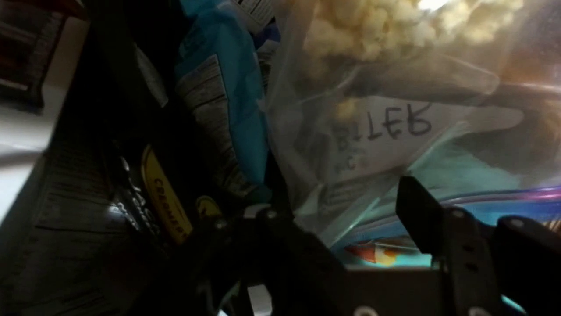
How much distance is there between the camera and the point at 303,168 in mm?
183

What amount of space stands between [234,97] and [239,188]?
0.057m

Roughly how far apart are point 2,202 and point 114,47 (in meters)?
0.071

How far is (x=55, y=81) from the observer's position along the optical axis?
0.140 metres

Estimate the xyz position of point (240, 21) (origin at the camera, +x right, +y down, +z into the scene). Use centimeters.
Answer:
(-2.7, -8.7, 20.3)

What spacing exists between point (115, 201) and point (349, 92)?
227 millimetres

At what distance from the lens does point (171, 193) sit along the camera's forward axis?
0.186 metres

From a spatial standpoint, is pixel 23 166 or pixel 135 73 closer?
pixel 23 166

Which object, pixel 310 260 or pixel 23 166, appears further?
pixel 23 166

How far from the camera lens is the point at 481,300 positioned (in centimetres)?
7.3

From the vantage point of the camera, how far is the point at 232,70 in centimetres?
19.3

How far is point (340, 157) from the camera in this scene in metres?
0.176

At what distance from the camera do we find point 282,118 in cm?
18.4

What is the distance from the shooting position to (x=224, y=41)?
19.7cm

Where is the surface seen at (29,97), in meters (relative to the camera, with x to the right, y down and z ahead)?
(-0.103, -0.025, 0.130)

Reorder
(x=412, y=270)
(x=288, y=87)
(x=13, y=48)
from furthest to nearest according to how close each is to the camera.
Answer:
(x=288, y=87), (x=13, y=48), (x=412, y=270)

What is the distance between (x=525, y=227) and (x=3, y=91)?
0.201 meters
